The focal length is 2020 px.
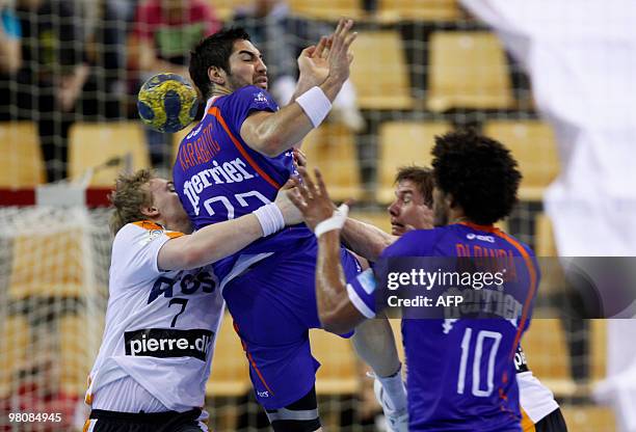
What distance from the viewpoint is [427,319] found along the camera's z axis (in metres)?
7.55

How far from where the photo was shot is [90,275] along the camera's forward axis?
1459 cm

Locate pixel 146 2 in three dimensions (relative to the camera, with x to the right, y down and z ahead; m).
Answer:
(-1.66, -2.06, 19.52)

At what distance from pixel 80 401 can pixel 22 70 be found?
5519 mm

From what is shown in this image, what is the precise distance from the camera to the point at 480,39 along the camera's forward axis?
21359 mm

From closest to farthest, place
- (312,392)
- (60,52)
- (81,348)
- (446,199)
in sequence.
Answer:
(446,199) → (312,392) → (81,348) → (60,52)

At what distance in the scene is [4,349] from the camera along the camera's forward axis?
16.3 meters

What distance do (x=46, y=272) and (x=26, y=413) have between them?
4270mm

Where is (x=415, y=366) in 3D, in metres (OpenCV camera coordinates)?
(0.37, 0.57, 7.61)

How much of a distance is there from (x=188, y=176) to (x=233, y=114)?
54 cm

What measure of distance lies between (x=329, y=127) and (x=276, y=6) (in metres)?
1.36

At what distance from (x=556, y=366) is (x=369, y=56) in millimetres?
4722

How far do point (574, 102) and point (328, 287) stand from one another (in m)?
11.4

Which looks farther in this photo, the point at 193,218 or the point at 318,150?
the point at 318,150

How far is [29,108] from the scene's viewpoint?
19094 millimetres

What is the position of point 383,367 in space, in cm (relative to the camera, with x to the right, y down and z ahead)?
(32, 72, 968)

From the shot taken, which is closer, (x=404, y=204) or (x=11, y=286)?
(x=404, y=204)

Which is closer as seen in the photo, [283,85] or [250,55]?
[250,55]

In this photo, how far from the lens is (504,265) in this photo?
7625 millimetres

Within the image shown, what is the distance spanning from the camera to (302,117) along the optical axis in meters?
8.70

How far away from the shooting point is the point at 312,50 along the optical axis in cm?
938

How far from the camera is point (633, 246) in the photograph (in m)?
16.8

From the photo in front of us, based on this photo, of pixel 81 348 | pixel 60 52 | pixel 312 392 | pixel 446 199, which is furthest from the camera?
pixel 60 52
